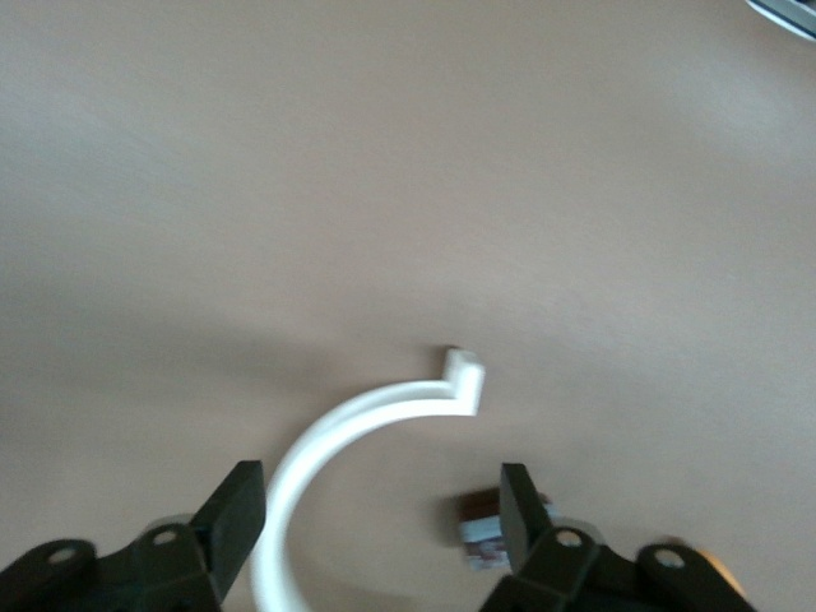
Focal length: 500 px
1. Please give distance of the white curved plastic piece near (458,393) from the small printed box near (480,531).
7.4 cm
